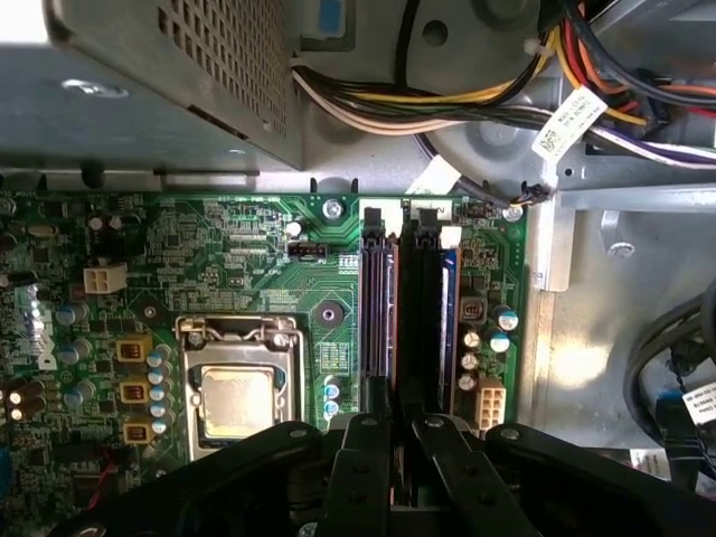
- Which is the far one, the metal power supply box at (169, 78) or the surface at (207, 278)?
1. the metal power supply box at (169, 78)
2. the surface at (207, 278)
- 2
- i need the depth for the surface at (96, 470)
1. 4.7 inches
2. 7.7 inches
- 2
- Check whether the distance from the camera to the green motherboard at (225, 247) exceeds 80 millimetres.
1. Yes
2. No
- 1
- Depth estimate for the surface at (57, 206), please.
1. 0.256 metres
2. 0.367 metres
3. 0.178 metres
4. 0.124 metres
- 3
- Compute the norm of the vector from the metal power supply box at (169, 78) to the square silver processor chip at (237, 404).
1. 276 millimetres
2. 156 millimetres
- 2
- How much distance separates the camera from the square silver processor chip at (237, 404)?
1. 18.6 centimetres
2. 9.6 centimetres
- 1
